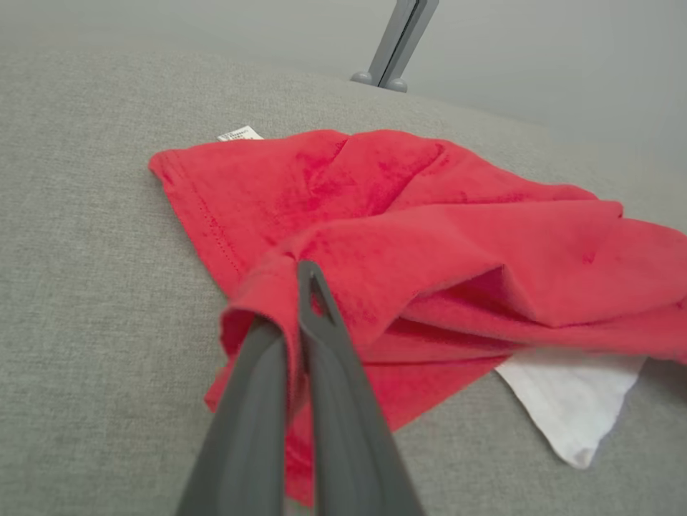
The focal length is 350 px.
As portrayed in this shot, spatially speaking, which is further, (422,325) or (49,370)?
(422,325)

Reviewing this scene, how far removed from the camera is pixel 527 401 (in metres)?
0.186

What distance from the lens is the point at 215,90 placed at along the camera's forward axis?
0.260 m

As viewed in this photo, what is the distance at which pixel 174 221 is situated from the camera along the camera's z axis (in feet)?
0.584

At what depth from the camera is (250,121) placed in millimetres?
246

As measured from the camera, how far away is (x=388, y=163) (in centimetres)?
23.0

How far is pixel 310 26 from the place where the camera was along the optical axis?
0.532m

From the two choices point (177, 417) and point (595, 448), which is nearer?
point (177, 417)

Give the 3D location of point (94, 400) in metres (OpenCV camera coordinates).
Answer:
(-0.097, 0.056, 0.127)

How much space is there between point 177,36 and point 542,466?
0.668 metres

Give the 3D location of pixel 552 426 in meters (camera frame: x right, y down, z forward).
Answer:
(0.103, 0.084, 0.184)

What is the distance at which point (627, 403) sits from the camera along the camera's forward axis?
214 millimetres

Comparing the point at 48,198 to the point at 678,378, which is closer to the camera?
the point at 48,198

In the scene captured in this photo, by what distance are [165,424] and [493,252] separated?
0.164m

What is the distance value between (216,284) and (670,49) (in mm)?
880

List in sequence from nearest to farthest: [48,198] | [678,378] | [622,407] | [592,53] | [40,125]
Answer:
[48,198]
[40,125]
[622,407]
[678,378]
[592,53]

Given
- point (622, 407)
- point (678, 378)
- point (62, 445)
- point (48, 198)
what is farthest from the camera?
point (678, 378)

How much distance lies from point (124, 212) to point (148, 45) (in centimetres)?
20.1

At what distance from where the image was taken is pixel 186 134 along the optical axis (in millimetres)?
216

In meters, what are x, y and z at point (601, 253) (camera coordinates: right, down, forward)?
(0.159, -0.003, 0.230)

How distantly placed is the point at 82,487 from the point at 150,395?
3.7 centimetres

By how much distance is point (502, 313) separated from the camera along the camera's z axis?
18.2cm

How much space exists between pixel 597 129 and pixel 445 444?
0.853 m
